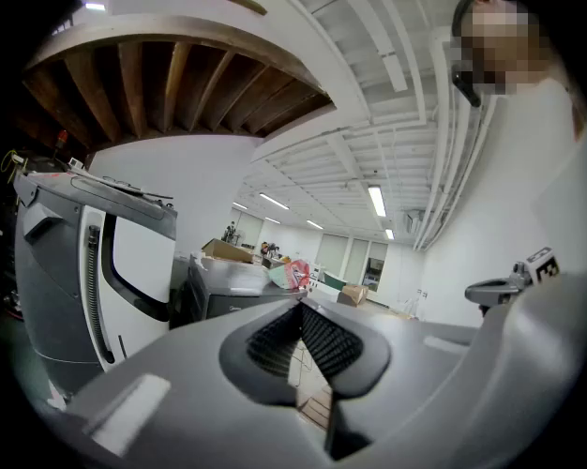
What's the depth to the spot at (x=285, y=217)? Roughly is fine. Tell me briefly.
6.0 meters from the camera.
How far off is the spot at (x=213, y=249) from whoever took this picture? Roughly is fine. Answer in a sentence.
That's 1.2 meters.
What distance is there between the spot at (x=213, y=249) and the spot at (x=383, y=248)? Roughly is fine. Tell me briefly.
Roughly 5.7 meters.
